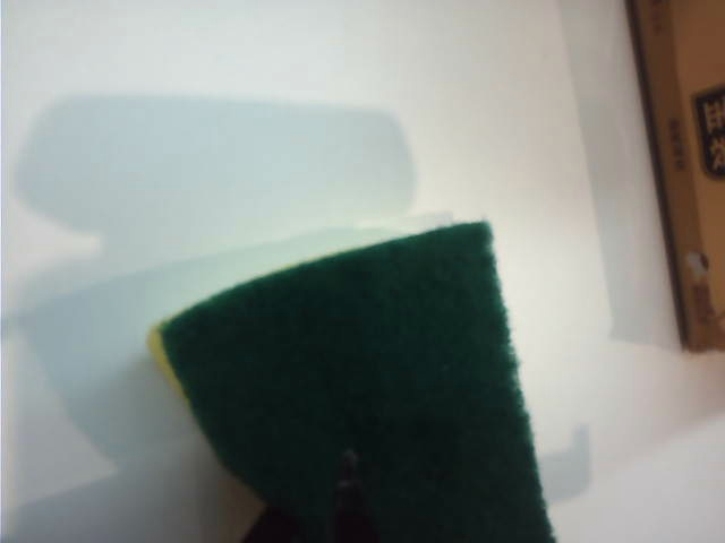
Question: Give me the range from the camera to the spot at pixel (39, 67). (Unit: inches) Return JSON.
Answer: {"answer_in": 3.9}

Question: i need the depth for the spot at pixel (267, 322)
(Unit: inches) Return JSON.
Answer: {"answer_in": 3.6}

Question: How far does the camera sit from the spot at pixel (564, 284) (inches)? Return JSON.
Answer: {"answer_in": 6.1}

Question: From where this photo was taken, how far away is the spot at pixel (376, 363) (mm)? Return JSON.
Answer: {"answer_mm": 96}

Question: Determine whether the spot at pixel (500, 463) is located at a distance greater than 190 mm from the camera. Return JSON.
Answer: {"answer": false}

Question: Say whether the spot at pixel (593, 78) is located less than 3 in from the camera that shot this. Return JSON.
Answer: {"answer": false}

